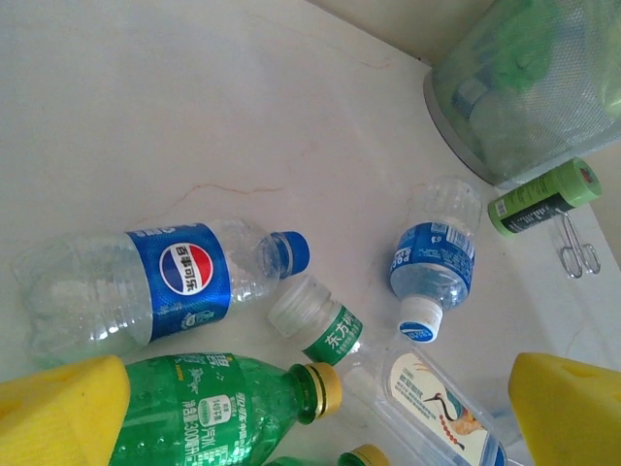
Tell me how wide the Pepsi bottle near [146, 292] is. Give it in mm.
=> 53 millimetres
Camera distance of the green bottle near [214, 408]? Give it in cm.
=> 16.1 centimetres
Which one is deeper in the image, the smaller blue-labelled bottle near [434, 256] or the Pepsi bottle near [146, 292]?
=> The smaller blue-labelled bottle
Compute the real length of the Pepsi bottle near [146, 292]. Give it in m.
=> 0.153 metres
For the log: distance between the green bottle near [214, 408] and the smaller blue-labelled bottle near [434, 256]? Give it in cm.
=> 19.4 centimetres
